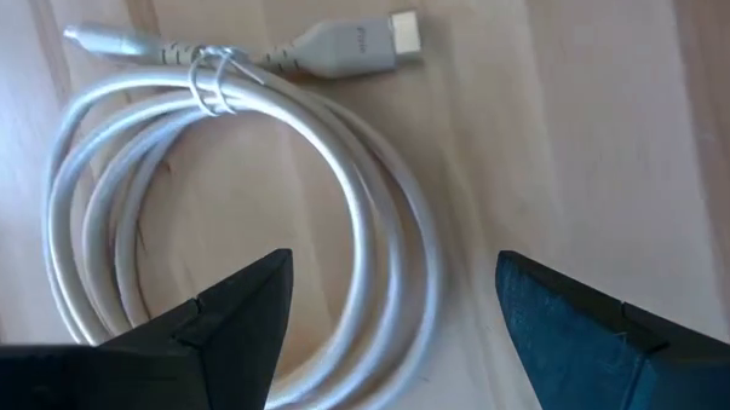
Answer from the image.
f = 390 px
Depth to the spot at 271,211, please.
15.0 centimeters or so.
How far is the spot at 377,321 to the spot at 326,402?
Just about 3.6 centimeters.
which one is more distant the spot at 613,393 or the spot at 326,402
The spot at 326,402, I'd say.
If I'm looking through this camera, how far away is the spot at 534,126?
I'd estimate 13.5 centimeters.
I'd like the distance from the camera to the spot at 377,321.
It's about 13.3 centimeters away.
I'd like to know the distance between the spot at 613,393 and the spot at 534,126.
Around 9.3 centimeters.
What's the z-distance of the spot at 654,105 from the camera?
Estimated at 12.9 centimeters.
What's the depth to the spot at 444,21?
I'd estimate 13.7 centimeters.
